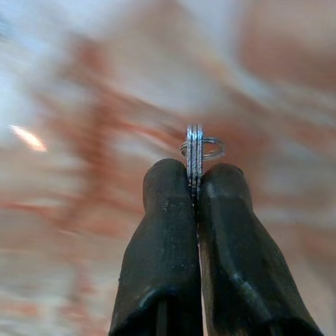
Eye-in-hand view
Point (94, 257) lies at roughly 179mm from the camera.
Going straight from point (282, 62) to point (108, 186) covers 97mm.
The estimated depth of point (282, 62) from the camera is 109mm.
The distance of point (71, 25) from point (165, 184) is about 66mm.
Point (71, 25) sits 99mm from the camera.
